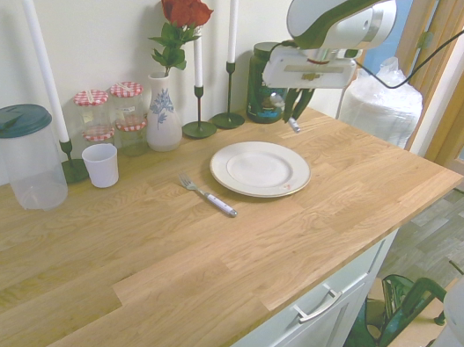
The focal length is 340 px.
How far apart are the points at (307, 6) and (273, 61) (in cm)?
17.5
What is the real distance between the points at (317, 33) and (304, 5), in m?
0.05
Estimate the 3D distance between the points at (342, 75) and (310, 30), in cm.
25.9
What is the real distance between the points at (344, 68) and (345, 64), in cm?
1.8
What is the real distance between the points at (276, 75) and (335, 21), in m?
0.22
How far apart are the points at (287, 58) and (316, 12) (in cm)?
17.9
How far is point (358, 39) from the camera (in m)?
0.56
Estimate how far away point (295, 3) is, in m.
0.55
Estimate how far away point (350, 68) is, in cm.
73.5
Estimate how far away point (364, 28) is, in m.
0.55
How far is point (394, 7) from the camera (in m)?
0.55
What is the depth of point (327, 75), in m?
0.74
